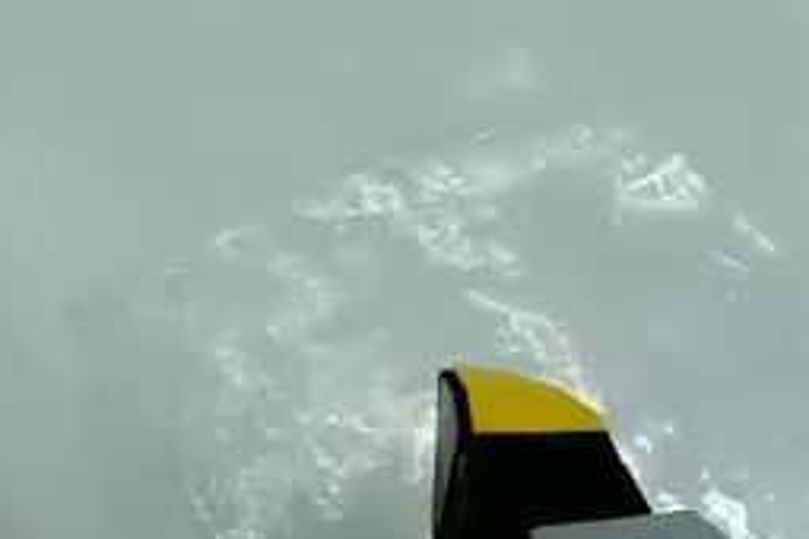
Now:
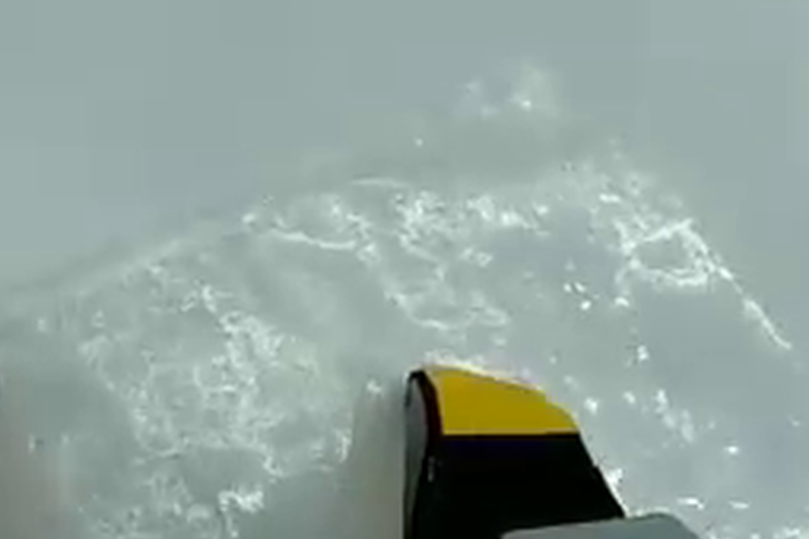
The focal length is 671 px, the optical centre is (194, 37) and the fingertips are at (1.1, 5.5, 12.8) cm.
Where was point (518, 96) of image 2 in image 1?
[542, 97]
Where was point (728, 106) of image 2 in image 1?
[747, 87]
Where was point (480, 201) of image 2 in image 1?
[504, 195]
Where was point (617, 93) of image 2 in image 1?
[637, 80]
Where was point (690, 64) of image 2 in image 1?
[709, 50]
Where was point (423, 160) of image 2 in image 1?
[447, 158]
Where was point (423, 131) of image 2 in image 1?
[453, 135]
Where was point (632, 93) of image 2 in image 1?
[652, 80]
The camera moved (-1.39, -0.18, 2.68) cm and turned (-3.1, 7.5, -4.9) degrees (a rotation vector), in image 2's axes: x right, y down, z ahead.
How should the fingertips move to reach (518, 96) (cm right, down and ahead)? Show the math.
Match in image 1: (542, 97)
Lens distortion: significant, but it mostly cancels in the depth
Corrected for the turn = (542, 97) rotated by (3.1, -7.5, 4.9) degrees = (432, 82)
Disparity in x = 432 − 518 = -86 px
Pixels from centre = 432 − 194 = 238 px
Depth = (focal length × move right − pixels from centre × move ahead) ÷ disparity = (671 × (-1.39) − 238 × 2.68) ÷ (-86) = (-932.69 − 637.84) ÷ (-86) = -1570.53 ÷ (-86) = 18.3 cm
Right of the camera ≈ 9.7 cm
Down from the camera ≈ 1.8 cm
From the fingertips = (right, down, depth) − fingertips = (9.7, 1.8, 18.3) − (1.1, 5.5, 12.8) = (8.6, -3.7, 5.5) cm
Between the fingers? no
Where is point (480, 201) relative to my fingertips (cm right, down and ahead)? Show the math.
Match in image 1: (504, 195)
Lens distortion: significant, but it mostly cancels in the depth
Corrected for the turn = (504, 195) rotated by (3.1, -7.5, 4.9) degrees = (388, 171)
Disparity in x = 388 − 480 = -92 px
Pixels from centre = 388 − 194 = 194 px
Depth = (focal length × move right − pixels from centre × move ahead) ÷ disparity = (671 × (-1.39) − 194 × 2.68) ÷ (-92) = (-932.69 − 519.92) ÷ (-92) = -1452.61 ÷ (-92) = 15.8 cm
Right of the camera ≈ 7.4 cm
Down from the camera ≈ 4.2 cm
From the fingertips = (right, down, depth) − fingertips = (7.4, 4.2, 15.8) − (1.1, 5.5, 12.8) = (6.3, -1.3, 3.0) cm
Between the fingers? no
